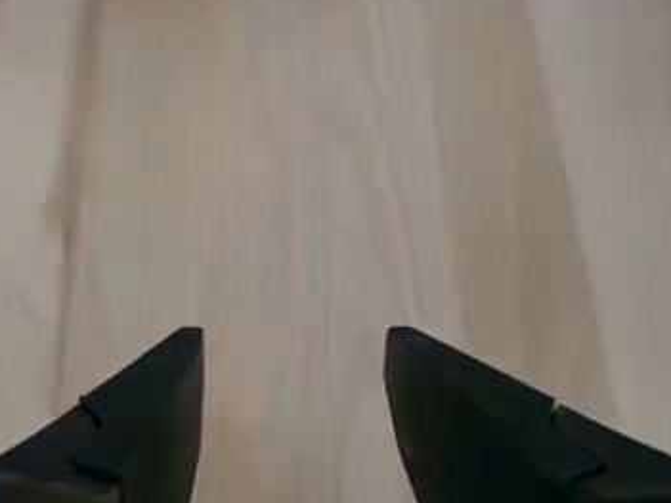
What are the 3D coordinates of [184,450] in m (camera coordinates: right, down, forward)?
(-0.021, 0.028, 0.084)

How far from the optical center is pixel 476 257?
0.231 metres

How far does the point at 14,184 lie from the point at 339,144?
12.5cm

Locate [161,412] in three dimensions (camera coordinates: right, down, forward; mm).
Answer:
(-20, 19, 71)

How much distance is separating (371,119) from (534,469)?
0.195m

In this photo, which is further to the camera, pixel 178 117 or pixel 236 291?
pixel 178 117

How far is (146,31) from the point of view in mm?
250

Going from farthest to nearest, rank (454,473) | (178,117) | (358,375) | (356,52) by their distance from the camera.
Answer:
1. (356,52)
2. (178,117)
3. (358,375)
4. (454,473)

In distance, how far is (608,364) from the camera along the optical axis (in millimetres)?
223

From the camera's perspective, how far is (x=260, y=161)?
0.235m

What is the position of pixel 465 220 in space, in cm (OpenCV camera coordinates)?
(4.6, -1.1, 23.6)

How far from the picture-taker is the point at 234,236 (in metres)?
0.223

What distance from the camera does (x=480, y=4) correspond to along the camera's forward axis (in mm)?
273

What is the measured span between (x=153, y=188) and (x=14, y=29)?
3.93 inches

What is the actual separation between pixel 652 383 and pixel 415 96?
131mm

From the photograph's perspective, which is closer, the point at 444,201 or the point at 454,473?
the point at 454,473

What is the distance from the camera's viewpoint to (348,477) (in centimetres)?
19.9

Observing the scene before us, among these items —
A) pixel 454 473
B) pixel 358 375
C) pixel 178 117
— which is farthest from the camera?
pixel 178 117

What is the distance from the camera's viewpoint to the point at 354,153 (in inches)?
9.48

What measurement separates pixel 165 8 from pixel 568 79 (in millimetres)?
168

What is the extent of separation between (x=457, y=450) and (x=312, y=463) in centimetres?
12.6

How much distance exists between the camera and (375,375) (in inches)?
8.33

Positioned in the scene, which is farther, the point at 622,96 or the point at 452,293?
the point at 622,96
